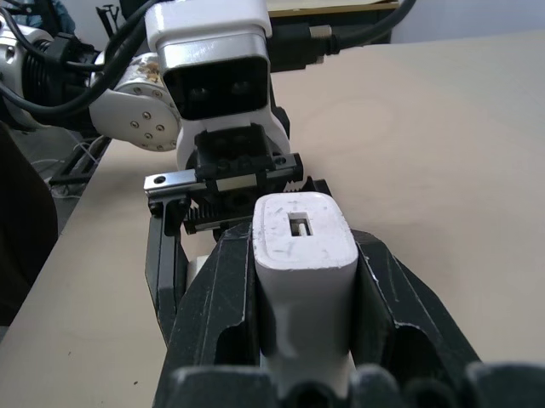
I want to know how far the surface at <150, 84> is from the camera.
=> About 21.9 cm from the camera.
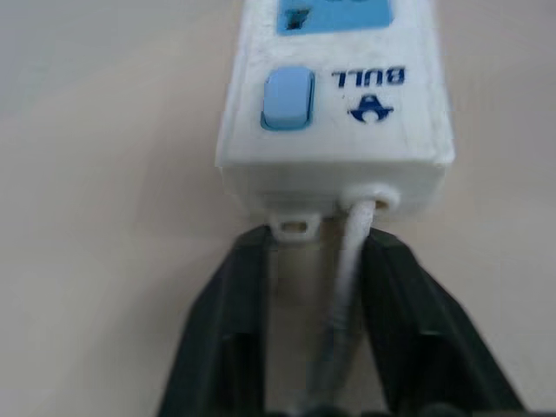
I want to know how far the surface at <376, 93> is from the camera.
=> About 9.2 cm from the camera.
